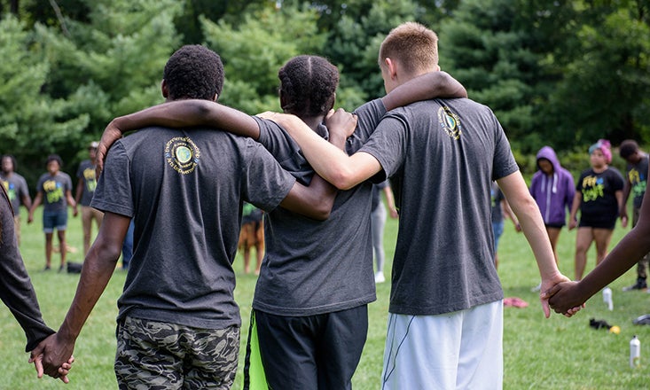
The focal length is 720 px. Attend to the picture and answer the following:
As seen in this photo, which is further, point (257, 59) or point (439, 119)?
point (257, 59)

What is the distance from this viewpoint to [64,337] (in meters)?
3.37

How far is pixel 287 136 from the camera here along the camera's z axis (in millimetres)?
3441

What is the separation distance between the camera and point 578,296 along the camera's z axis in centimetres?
372

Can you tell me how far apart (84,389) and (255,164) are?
12.0 ft

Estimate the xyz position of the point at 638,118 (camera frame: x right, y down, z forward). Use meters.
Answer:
(11.72, -2.87, 26.98)

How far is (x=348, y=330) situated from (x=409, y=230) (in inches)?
22.0

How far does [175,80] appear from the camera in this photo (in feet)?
10.7

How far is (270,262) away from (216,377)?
576 millimetres

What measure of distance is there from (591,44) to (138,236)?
27.5 meters

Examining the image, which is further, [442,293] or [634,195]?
[634,195]

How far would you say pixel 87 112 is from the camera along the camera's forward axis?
31047mm

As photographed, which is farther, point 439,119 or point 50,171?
point 50,171

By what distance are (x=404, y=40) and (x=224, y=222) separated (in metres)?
1.28

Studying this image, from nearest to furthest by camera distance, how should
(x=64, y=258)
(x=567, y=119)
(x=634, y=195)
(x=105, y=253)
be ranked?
(x=105, y=253), (x=634, y=195), (x=64, y=258), (x=567, y=119)

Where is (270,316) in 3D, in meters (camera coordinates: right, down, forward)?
(-0.25, 0.56, 3.34)

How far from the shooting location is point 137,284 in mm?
3154

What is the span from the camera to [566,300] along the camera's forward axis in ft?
12.5

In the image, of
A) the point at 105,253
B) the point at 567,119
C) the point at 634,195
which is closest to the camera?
the point at 105,253

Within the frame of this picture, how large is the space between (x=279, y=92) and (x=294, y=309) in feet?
3.45

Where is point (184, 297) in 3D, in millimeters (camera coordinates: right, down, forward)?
(-618, 449, 3162)

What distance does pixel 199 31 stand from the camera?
39.3 m

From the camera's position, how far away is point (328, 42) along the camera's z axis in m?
34.9
